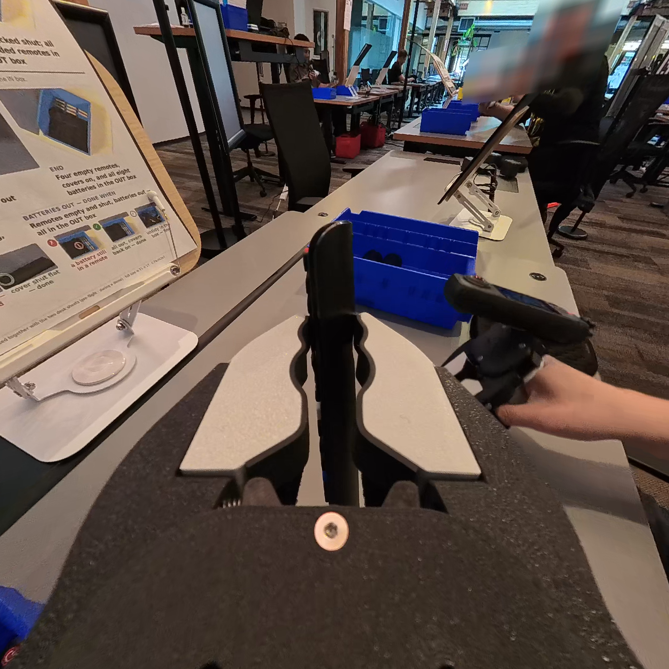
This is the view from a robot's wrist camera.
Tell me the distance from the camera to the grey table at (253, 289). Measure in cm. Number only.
55.9
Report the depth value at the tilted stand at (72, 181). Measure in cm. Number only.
27.1
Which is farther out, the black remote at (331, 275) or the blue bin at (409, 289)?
blue bin
